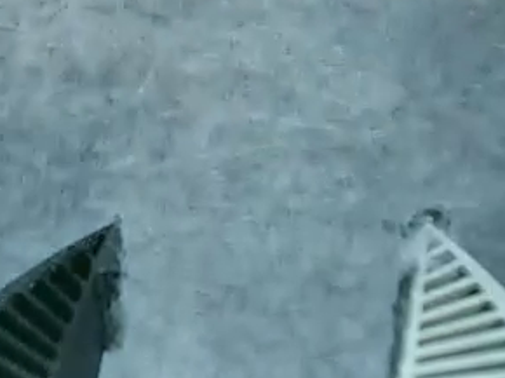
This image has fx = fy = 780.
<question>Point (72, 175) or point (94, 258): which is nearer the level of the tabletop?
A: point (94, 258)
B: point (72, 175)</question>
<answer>B</answer>
